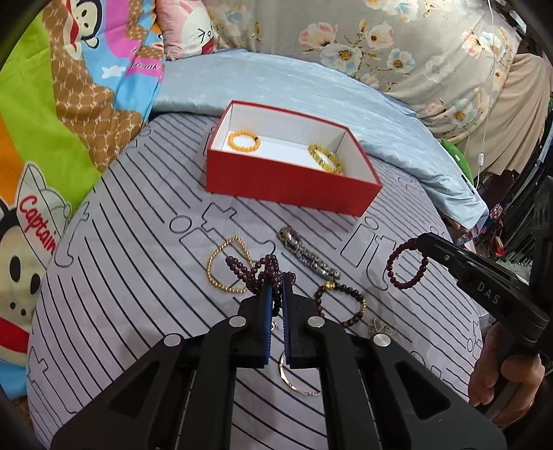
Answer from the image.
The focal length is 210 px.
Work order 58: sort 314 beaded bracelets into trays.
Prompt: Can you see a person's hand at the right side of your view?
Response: Yes, at the lower right.

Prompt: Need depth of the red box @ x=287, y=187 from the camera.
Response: about 25.9 centimetres

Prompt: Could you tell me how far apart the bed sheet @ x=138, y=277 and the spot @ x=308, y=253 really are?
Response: about 18.6 centimetres

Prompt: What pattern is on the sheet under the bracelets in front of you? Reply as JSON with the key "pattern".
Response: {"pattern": "stripes"}

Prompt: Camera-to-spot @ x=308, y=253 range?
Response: about 24.2 centimetres

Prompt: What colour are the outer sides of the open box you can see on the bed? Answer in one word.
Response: Red

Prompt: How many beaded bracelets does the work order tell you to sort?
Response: The work order says to sort 314 beaded bracelets.

